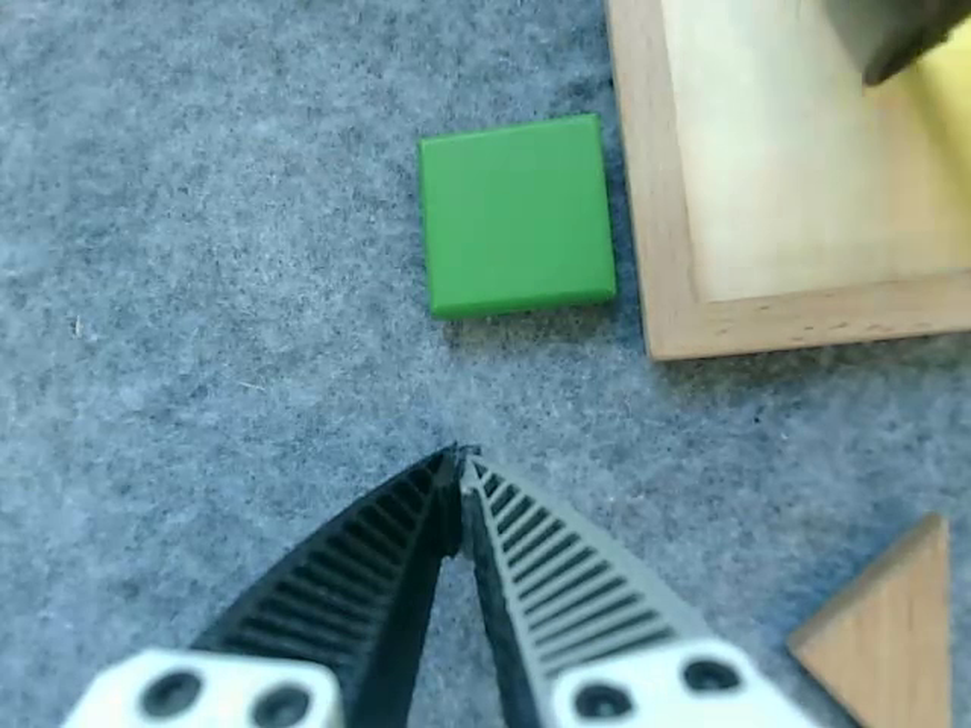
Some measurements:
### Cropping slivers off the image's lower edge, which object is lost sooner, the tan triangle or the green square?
the tan triangle

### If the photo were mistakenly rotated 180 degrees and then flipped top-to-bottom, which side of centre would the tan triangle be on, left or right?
left

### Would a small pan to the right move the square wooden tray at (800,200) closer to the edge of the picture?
no

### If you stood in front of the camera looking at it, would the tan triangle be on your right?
no

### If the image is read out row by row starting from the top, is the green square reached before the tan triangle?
yes

